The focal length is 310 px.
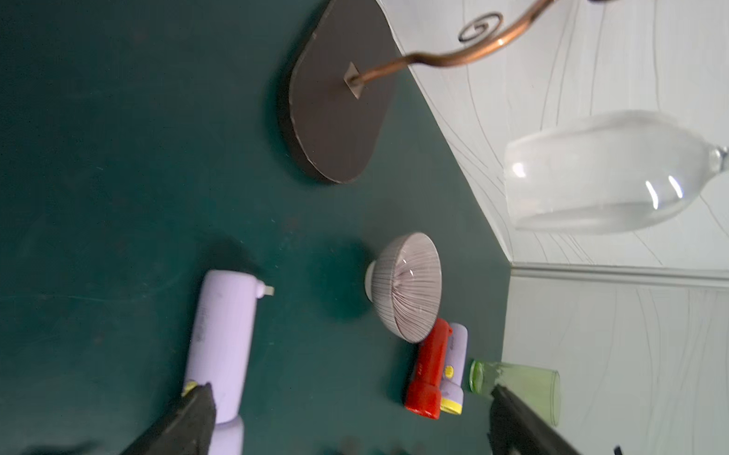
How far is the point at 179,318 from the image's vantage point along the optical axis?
0.203 meters

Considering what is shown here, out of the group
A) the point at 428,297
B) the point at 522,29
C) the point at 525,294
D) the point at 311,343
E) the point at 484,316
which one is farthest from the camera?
the point at 525,294

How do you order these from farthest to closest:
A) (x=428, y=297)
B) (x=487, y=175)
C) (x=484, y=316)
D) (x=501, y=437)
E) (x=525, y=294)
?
1. (x=525, y=294)
2. (x=484, y=316)
3. (x=487, y=175)
4. (x=428, y=297)
5. (x=501, y=437)

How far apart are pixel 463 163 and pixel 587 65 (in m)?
0.243

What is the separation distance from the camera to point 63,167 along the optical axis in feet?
0.523

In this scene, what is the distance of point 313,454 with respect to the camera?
11.49 inches

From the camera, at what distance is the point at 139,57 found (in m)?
0.189

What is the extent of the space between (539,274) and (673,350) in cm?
28.2

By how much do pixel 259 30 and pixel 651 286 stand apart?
0.932m

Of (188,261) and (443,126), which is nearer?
(188,261)

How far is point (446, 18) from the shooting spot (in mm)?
399

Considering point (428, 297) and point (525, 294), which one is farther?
point (525, 294)

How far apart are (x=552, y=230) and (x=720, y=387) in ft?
2.413

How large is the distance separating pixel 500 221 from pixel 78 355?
0.757 m

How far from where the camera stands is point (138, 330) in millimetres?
184

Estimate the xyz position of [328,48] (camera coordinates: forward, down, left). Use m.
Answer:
(0.297, -0.159, 0.034)

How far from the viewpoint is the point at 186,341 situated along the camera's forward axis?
206mm

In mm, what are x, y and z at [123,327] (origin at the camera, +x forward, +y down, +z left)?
(178, 55, 143)

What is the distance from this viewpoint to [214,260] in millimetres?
223

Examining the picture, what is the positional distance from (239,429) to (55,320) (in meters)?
0.118

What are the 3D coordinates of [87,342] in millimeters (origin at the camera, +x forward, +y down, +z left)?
(165, 60, 153)

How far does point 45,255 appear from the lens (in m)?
0.153
